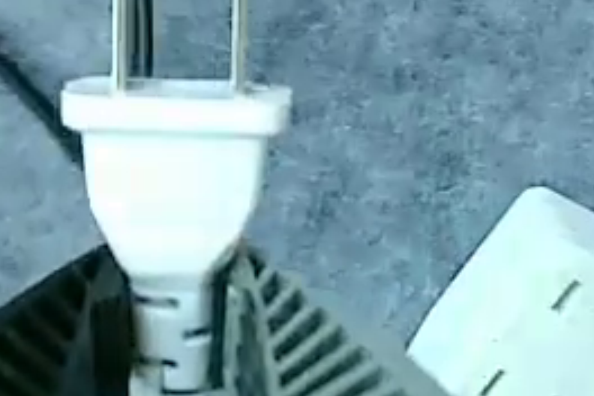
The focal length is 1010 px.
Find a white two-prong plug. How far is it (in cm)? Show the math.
Position in the image: (176, 149)
Endpoints: (84, 155), (255, 204)
Apparent size = √((255 − 84)² + (204 − 155)²) = 178 px
Physical size ≈ 2.1 cm
Distance from the camera = focal length × physical size / apparent size = 1010 × 2.1 / 178 = 11.9 cm
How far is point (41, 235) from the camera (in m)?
0.206
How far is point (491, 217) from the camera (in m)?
0.196
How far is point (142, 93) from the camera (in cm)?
12.2
